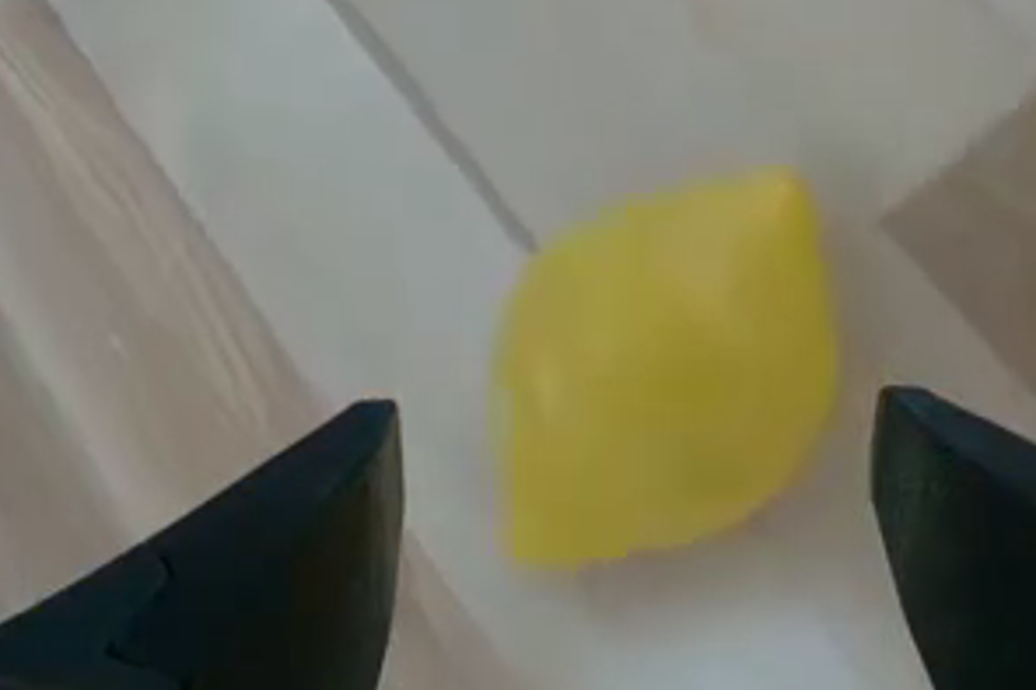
Is the breadth of the small yellow toy lemon smaller than 2 cm? Format: JSON Answer: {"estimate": false}
Estimate depth: the small yellow toy lemon. Give it in centimetres. Format: JSON Answer: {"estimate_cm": 13.8}
